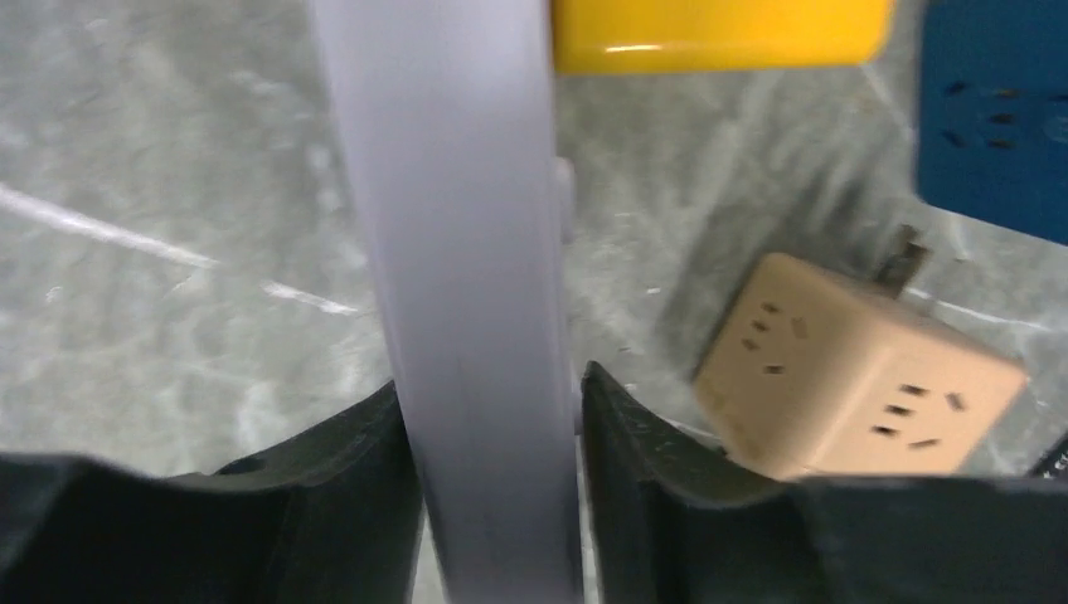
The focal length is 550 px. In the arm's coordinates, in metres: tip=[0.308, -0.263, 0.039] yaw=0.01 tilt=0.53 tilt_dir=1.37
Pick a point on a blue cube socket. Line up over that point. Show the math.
Blue cube socket: pixel (991, 164)
Spot straight below the gripper: (510, 369)
Offset right in the picture ≈ 0.129 m
Offset up in the picture ≈ 0.055 m
Picture right, in the arm's axes = (cos(yaw), sin(yaw)) = (cos(0.01), sin(0.01)) = (1.000, 0.010)
Picture up, in the arm's axes = (-sin(yaw), cos(yaw)) = (-0.010, 1.000)
Move = offset right × picture right + offset up × picture up = 0.129 × (1.000, 0.010) + 0.055 × (-0.010, 1.000) = (0.128, 0.056) m
New position = tip + move = (0.308, -0.263) + (0.128, 0.056) = (0.436, -0.207) m
Distance to move = √(0.128² + 0.056²) = 0.140 m
Already lined up (within 0.02 m)? 0.140 ≥ 0.02, so no
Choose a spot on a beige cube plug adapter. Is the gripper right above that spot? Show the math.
Beige cube plug adapter: pixel (846, 389)
Spot straight below the gripper: (510, 369)
Offset right in the picture ≈ 0.081 m
Offset up in the picture ≈ 0.004 m
Picture right, in the arm's axes = (cos(yaw), sin(yaw)) = (cos(0.01), sin(0.01)) = (1.000, 0.010)
Picture up, in the arm's axes = (-sin(yaw), cos(yaw)) = (-0.010, 1.000)
Move = offset right × picture right + offset up × picture up = 0.081 × (1.000, 0.010) + 0.004 × (-0.010, 1.000) = (0.081, 0.005) m
New position = tip + move = (0.308, -0.263) + (0.081, 0.005) = (0.389, -0.258) m
Distance to move = √(0.081² + 0.005²) = 0.081 m
Lined up (within 0.02 m)? 0.081 ≥ 0.02, so no
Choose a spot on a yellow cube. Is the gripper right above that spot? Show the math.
Yellow cube: pixel (621, 37)
Spot straight below the gripper: (510, 369)
Offset right in the picture ≈ 0.017 m
Offset up in the picture ≈ 0.079 m
Picture right, in the arm's axes = (cos(yaw), sin(yaw)) = (cos(0.01), sin(0.01)) = (1.000, 0.010)
Picture up, in the arm's axes = (-sin(yaw), cos(yaw)) = (-0.010, 1.000)
Move = offset right × picture right + offset up × picture up = 0.017 × (1.000, 0.010) + 0.079 × (-0.010, 1.000) = (0.016, 0.079) m
New position = tip + move = (0.308, -0.263) + (0.016, 0.079) = (0.324, -0.184) m
Distance to move = √(0.016² + 0.079²) = 0.081 m
Lined up (within 0.02 m)? 0.081 ≥ 0.02, so no
